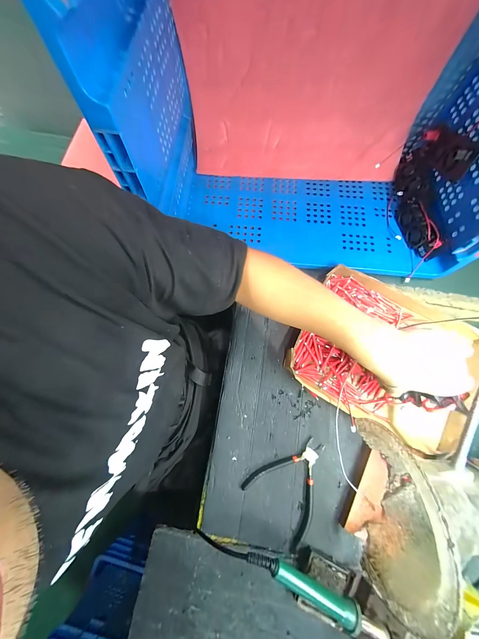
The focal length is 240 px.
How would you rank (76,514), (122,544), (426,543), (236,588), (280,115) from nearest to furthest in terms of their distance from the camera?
(76,514), (426,543), (236,588), (280,115), (122,544)

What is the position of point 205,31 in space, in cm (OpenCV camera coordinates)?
(-5.6, -46.7, 38.2)

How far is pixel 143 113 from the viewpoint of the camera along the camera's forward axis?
0.30m

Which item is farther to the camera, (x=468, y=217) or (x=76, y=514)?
(x=468, y=217)

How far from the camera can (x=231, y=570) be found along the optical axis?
37.6cm

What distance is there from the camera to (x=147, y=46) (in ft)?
0.98

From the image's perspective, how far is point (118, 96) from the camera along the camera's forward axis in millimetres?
251

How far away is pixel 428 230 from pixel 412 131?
23.5 cm

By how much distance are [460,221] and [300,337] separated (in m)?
0.34

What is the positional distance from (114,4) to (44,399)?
0.37 m

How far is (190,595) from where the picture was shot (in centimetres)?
36.6

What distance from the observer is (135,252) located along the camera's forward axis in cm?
17.7

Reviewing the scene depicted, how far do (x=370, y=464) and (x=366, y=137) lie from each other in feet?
2.08

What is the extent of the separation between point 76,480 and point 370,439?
0.40 meters

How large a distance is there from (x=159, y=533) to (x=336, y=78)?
0.84m

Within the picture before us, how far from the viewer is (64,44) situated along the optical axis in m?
0.20

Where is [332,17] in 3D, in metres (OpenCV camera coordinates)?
(0.140, -0.455, 0.355)

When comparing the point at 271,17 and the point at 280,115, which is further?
the point at 280,115

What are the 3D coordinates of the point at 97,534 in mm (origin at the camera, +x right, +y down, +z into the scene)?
(-455, 690, 756)

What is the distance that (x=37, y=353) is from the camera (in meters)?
0.14

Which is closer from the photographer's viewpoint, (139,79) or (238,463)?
(139,79)

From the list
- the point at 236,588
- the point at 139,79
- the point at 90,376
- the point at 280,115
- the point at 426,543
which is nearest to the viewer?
the point at 90,376

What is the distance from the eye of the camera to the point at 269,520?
1.295 ft
